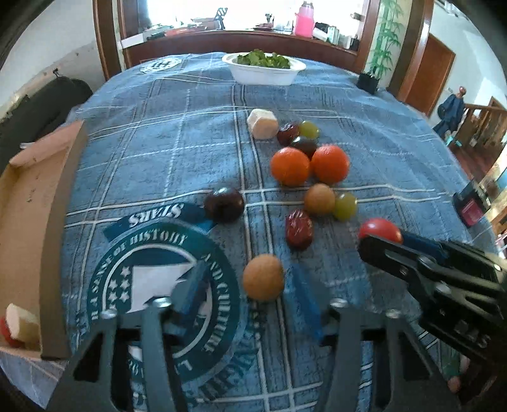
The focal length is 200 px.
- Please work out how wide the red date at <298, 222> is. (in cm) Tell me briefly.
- 1.9 cm wide.
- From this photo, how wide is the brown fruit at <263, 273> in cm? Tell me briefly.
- Approximately 2.4 cm.
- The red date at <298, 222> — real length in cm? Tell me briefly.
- That's around 2.9 cm.
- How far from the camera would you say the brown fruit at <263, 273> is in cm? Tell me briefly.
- 10.6 cm, roughly.
